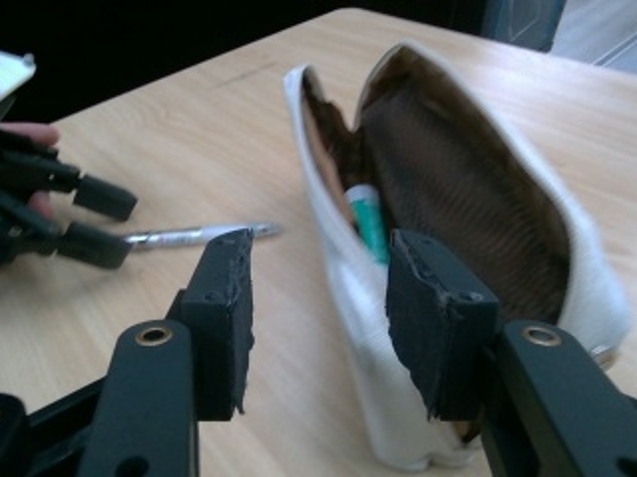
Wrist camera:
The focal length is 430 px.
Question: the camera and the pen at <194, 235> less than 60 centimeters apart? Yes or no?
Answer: yes

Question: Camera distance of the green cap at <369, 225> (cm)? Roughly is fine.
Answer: about 26 centimeters

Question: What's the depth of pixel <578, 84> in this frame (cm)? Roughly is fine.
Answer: about 43 centimeters

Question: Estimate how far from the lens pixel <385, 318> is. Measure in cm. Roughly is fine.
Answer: about 13 centimeters

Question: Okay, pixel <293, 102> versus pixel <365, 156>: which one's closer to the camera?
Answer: pixel <293, 102>

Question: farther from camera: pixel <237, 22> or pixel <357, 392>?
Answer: pixel <237, 22>

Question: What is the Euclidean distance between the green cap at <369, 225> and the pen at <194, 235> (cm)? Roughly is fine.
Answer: about 12 centimeters

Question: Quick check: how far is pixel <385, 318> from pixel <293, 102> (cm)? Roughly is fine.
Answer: about 12 centimeters

